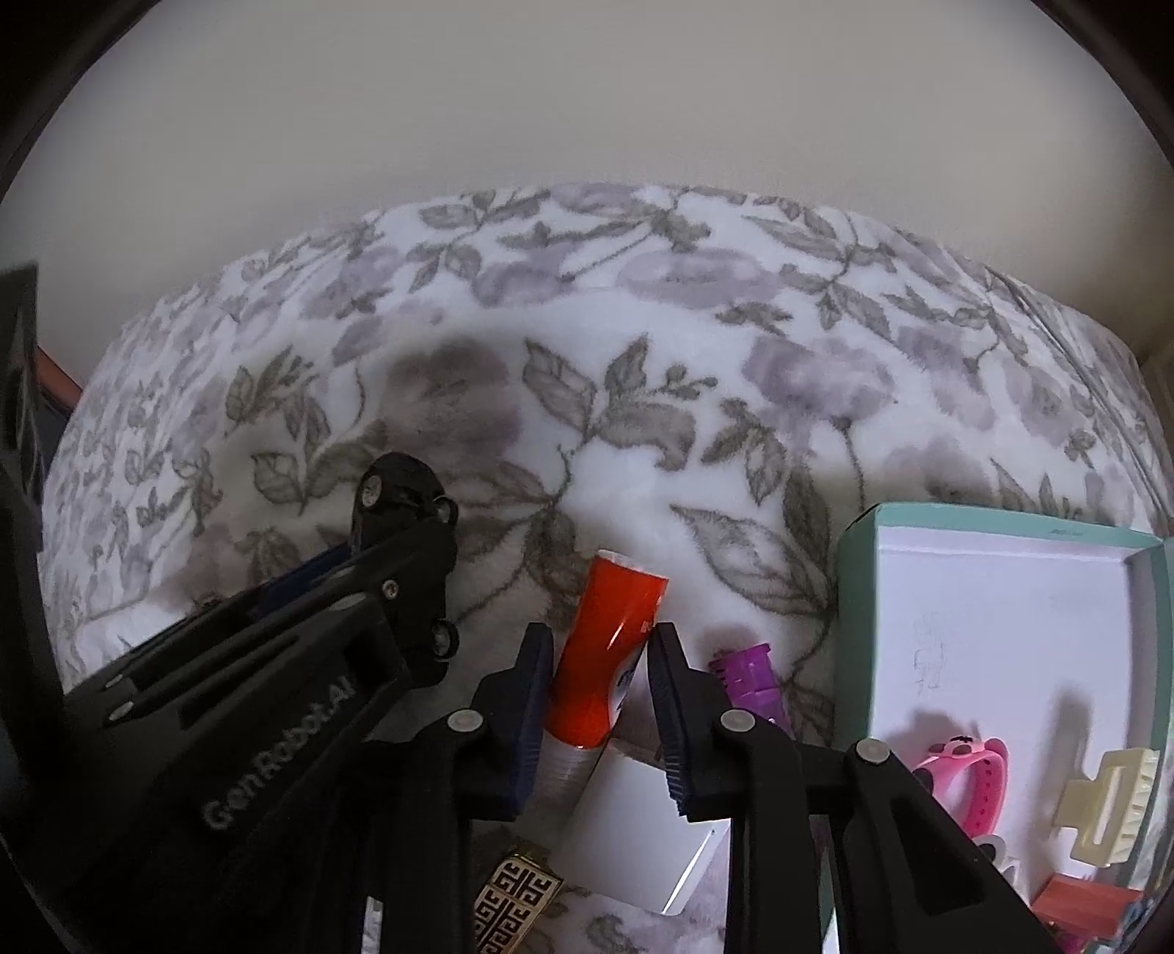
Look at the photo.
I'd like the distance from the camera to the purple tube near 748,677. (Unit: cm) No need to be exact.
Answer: Close to 12 cm.
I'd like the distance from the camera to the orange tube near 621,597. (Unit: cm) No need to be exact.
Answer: Close to 11 cm.
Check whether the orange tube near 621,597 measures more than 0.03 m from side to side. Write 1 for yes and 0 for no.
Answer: 0
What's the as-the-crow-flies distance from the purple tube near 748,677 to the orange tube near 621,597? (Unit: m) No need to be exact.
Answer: Approximately 0.05 m.
